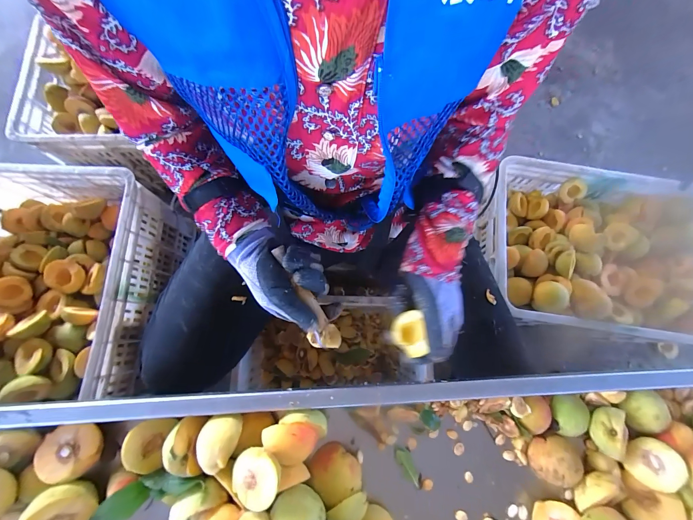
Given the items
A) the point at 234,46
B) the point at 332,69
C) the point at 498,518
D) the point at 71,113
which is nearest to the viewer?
the point at 234,46

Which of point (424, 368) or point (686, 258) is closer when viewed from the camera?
point (424, 368)

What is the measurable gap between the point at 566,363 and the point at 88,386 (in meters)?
1.06

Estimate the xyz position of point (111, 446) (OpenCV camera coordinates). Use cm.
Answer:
(-30.3, 23.9, 37.8)

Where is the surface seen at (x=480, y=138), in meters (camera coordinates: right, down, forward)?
(0.158, -0.145, 0.349)

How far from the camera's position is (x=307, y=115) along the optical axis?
26.7cm

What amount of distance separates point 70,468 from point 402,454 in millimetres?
398

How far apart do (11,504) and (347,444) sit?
38.6cm

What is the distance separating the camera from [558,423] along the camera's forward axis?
37.7cm

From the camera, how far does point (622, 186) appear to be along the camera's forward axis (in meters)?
0.65

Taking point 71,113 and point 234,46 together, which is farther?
point 71,113

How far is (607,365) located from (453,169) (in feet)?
2.68

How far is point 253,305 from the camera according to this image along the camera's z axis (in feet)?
1.59

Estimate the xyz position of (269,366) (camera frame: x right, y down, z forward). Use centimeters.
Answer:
(-16.5, 22.9, 63.0)

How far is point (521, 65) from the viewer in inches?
10.10

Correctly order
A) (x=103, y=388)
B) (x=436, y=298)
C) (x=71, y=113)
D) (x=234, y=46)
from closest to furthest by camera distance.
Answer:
(x=234, y=46), (x=436, y=298), (x=103, y=388), (x=71, y=113)

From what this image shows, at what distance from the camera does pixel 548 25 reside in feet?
0.74

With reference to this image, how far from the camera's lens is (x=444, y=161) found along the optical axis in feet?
1.20

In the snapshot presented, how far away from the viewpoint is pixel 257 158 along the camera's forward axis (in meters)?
0.27

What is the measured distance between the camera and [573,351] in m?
0.80

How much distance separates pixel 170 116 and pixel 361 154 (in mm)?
211

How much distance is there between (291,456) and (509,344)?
0.33 meters

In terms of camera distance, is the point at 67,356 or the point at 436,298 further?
the point at 67,356
